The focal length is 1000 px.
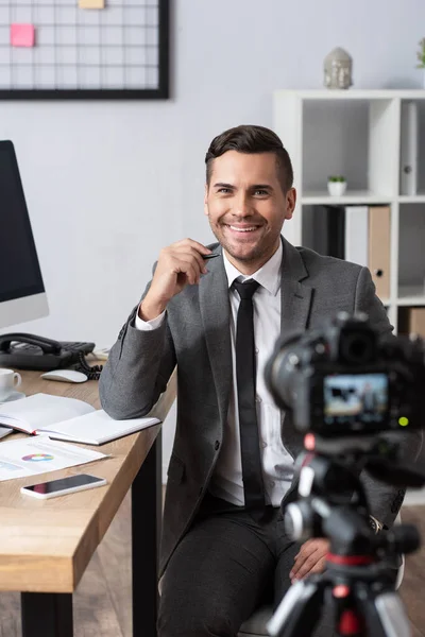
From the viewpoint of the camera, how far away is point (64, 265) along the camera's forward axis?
376 cm

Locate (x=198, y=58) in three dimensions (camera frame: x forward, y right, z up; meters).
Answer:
(3.70, -0.05, 0.96)

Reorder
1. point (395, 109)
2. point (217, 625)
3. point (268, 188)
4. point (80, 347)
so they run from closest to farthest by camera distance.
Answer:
point (217, 625) → point (268, 188) → point (80, 347) → point (395, 109)

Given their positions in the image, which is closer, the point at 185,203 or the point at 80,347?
the point at 80,347

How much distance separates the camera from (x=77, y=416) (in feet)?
6.27

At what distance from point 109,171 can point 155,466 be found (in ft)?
5.90

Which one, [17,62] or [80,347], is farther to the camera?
[17,62]

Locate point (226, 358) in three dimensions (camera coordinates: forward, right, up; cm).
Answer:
(197, 3, -8)

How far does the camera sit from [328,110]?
3783 millimetres

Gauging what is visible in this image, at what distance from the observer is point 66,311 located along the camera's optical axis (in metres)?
3.78

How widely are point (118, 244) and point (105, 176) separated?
0.26m

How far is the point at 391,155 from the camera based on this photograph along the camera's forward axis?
3.52 m

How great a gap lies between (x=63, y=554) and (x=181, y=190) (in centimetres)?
264

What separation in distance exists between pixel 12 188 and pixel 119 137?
1490mm

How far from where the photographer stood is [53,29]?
3623 mm

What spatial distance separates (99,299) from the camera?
12.4ft

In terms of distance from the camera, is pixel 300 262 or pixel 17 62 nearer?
pixel 300 262

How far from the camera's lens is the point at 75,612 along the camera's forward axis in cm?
272

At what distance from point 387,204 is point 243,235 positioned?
170 cm

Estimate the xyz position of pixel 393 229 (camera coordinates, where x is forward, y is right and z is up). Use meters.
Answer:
(3.53, 0.64, 0.31)

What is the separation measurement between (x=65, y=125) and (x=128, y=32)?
41 centimetres

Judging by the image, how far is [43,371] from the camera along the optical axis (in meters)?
2.32

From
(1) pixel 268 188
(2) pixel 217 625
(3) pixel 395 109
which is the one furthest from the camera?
(3) pixel 395 109
